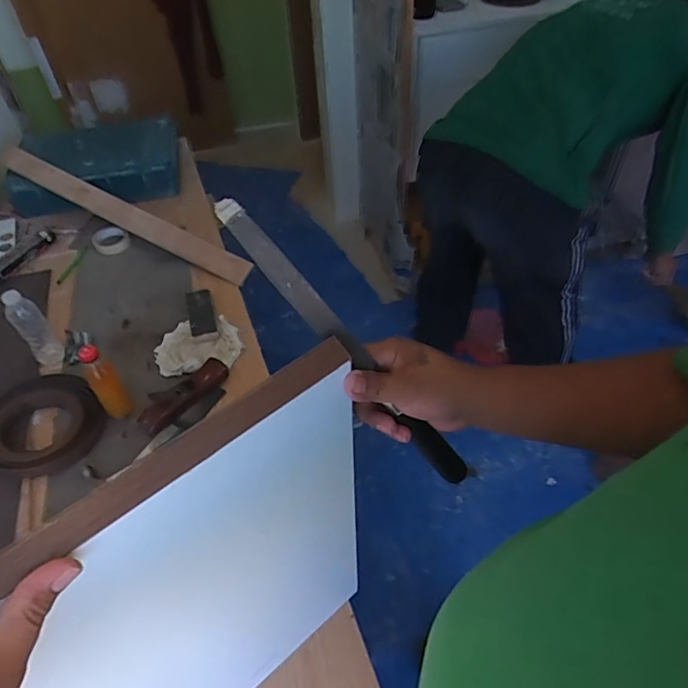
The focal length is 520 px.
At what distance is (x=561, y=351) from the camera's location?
5.359 feet

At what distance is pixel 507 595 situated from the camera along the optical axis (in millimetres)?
328

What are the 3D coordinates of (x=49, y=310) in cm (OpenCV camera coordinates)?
(-71.6, -8.1, 126.2)

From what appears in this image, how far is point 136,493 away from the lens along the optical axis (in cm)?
31.5

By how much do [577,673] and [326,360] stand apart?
0.762 ft

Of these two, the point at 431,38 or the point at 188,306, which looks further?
the point at 431,38

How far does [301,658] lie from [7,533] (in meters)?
0.51

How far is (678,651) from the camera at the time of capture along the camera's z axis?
7.81 inches

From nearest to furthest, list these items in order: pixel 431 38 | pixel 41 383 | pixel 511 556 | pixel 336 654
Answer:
pixel 511 556, pixel 336 654, pixel 41 383, pixel 431 38

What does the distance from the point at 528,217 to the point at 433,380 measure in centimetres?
87.1

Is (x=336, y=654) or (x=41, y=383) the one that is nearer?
(x=336, y=654)

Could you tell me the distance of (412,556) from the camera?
1.40m

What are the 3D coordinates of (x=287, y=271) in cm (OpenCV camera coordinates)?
(-4.0, -5.2, 37.1)

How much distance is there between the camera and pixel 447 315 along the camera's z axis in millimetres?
1831

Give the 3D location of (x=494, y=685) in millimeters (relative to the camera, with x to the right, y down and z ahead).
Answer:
(85, 193, 293)

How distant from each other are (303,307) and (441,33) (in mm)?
1393

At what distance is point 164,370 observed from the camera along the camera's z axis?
3.599ft

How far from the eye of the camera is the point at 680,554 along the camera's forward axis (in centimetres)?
22.3

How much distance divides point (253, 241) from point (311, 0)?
78.74 inches

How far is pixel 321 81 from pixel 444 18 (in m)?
0.85

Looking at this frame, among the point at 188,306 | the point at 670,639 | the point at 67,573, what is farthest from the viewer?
the point at 188,306

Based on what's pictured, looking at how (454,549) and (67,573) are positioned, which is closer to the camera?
(67,573)

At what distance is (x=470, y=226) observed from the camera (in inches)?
46.15
